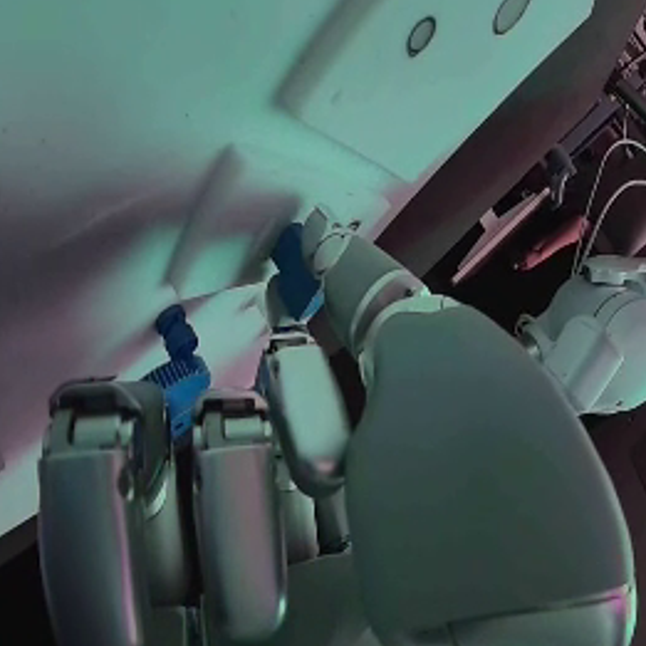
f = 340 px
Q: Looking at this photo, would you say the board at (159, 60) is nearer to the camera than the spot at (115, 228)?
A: Yes
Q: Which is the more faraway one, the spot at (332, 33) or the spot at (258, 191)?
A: The farther one is the spot at (258, 191).
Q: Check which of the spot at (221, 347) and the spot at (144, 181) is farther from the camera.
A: The spot at (221, 347) sits farther back.
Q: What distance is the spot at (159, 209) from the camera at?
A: The depth is 9.1 cm.
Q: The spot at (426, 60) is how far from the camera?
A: Around 10.1 cm.
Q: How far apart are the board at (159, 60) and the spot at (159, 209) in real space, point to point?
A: Straight line: 3.8 cm.
